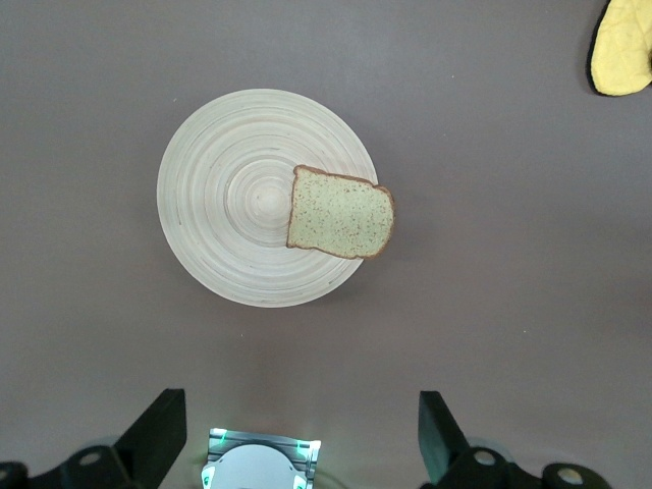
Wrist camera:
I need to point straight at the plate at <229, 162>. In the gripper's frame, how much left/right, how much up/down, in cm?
left by 12.6; up by 14.7

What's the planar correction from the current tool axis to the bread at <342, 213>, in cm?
right by 2.8; up by 7.7

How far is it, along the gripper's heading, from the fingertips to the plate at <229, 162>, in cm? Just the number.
38.6

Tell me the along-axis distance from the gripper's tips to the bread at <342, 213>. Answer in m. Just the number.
0.372

